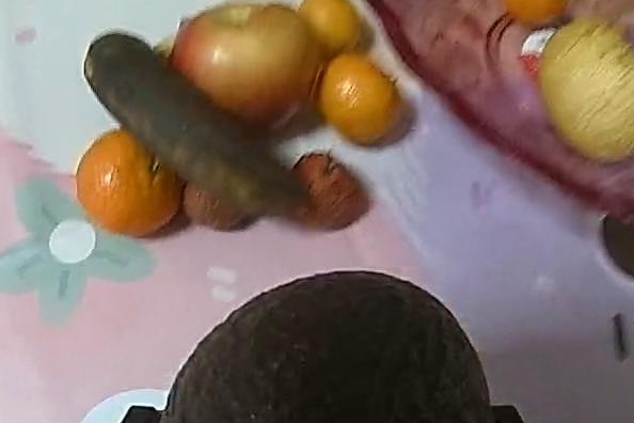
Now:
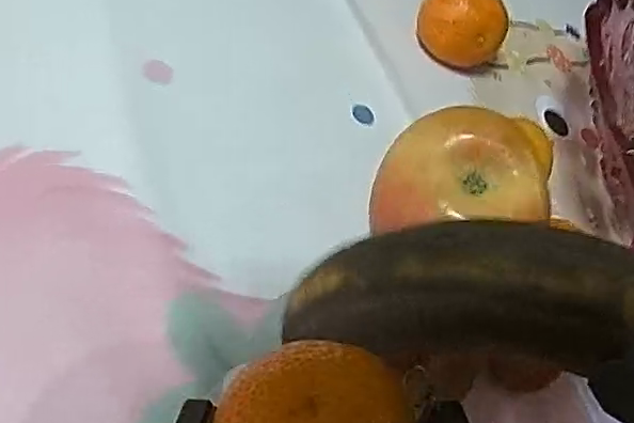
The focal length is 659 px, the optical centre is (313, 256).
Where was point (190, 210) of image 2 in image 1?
[40, 123]
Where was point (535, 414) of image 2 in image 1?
[343, 239]
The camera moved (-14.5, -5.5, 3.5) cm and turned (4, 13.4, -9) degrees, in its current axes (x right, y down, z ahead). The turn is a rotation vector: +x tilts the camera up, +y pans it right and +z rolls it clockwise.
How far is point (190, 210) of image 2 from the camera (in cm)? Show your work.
Match in image 1: (40, 123)
Lens distortion: too large to triangulate
Depth by eye ≈ 22.9 cm
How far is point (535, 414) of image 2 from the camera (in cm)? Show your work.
Match in image 1: (343, 239)
Lens distortion: too large to triangulate
Depth by eye ≈ 25.1 cm
